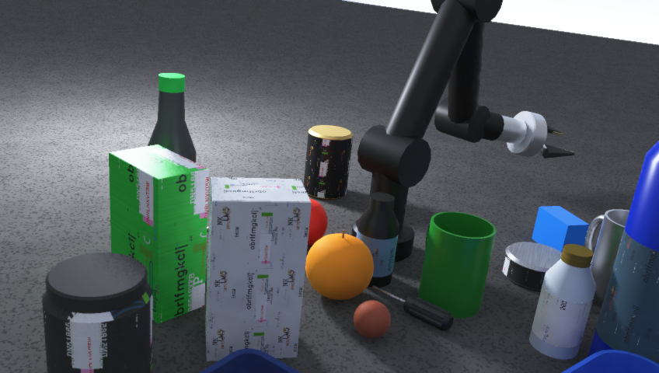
Is the bottle located at (380,236) at less than 200 centimetres from the camera?

yes

I want to know how far the bottle located at (380,236) is from the box located at (256,265). I need it in centimeters.

Best guess: 21.6 centimetres.

Estimate the camera's range to the box located at (256,265). I need it in centimeters.

It's roughly 58.1 centimetres from the lens.

Could you estimate how much farther the spot at (271,137) is from the camera than the jar located at (98,315), in centimeters?

85.2 centimetres more distance.

